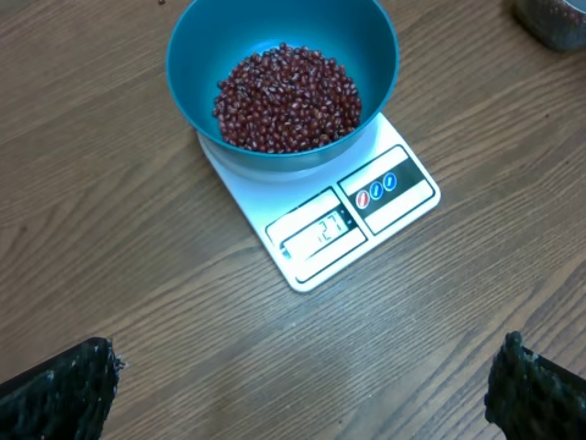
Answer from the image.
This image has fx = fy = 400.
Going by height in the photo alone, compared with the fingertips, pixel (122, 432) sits lower.
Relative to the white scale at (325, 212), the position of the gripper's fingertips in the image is lower.
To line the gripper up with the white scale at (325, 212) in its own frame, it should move 1.4 cm to the right and 6.8 cm down.
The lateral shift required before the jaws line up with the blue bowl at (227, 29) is 6.7 cm to the left.
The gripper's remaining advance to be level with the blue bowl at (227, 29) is 29.0 cm.
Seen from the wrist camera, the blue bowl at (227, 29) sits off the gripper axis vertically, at 7.0 cm up.
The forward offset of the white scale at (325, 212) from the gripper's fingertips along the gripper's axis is 23.2 cm.
